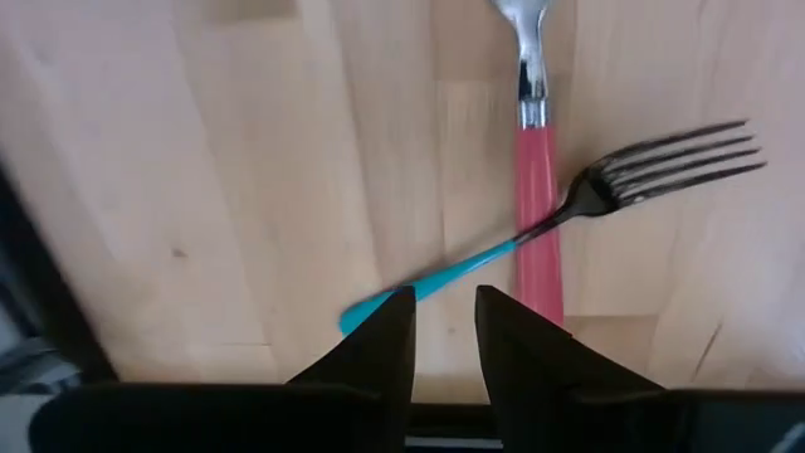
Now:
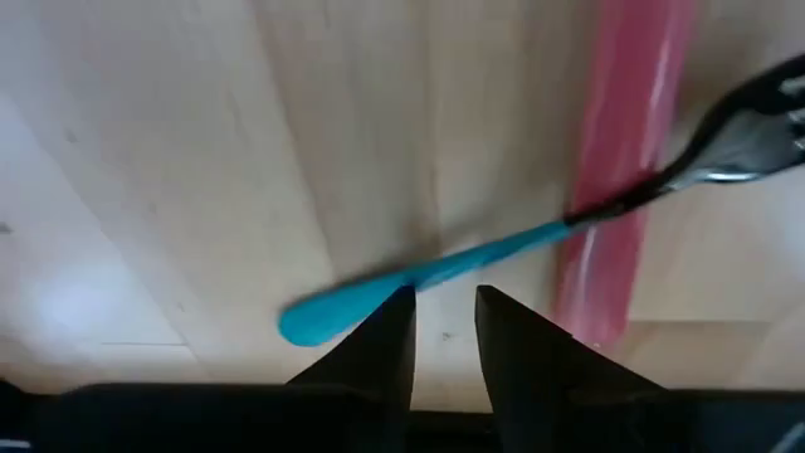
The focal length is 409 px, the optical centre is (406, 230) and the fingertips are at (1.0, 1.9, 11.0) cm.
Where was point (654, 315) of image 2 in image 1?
[579, 311]
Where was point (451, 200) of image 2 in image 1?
[451, 227]
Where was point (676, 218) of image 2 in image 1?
[580, 240]
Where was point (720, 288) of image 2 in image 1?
[616, 289]
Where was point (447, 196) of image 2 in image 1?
[449, 226]
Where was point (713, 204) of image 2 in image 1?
[599, 232]
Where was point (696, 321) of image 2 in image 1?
[607, 315]
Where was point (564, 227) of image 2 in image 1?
[516, 245]
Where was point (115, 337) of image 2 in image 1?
[220, 339]
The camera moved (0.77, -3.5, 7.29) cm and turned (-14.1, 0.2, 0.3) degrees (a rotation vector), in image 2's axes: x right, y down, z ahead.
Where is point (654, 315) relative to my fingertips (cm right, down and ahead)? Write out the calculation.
Match in image 1: (579, 311)
Lens distortion: small
Without the rotation = (579, 311) rotated by (14.1, -0.2, -0.3) degrees = (574, 208)
Parallax in y = 208 − 315 = -107 px
Pixels from centre = 208 − 230 = -22 px
Depth = (focal length × move down − pixels from centre × move ahead) ÷ parallax = (409 × (-3.5) − (-22) × 7.29) ÷ (-107) = (-1431.5 − (-160.38)) ÷ (-107) = -1271.12 ÷ (-107) = 11.9 cm
Right of the camera = (x − centre x) × depth ÷ focal length = (654 − 406) × 11.9 ÷ 409 = 7.2 cm
Down from the camera = (y − centre y) × depth ÷ focal length = (315 − 230) × 11.9 ÷ 409 = 2.5 cm
Offset = (right, down, depth) − fingertips = (7.2, 2.5, 11.9) − (1.0, 1.9, 11.0) = (6.2, 0.6, 0.9) cm
Between the fingers? no
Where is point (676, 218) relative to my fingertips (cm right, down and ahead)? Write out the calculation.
Match in image 1: (580, 240)
Lens distortion: small
Without the rotation = (580, 240) rotated by (14.1, -0.2, -0.3) degrees = (582, 137)
Parallax in x = 582 − 676 = -94 px
Pixels from centre = 582 − 406 = 176 px
Depth = (focal length × move right − pixels from centre × move ahead) ÷ parallax = (409 × 0.77 − 176 × 7.29) ÷ (-94) = (314.93 − 1283.04) ÷ (-94) = -968.11 ÷ (-94) = 10.3 cm
Right of the camera = (x − centre x) × depth ÷ focal length = (676 − 406) × 10.3 ÷ 409 = 6.8 cm
Down from the camera = (y − centre y) × depth ÷ focal length = (218 − 230) × 10.3 ÷ 409 = -0.3 cm
Offset = (right, down, depth) − fingertips = (6.8, -0.3, 10.3) − (1.0, 1.9, 11.0) = (5.8, -2.2, -0.7) cm
Between the fingers? no
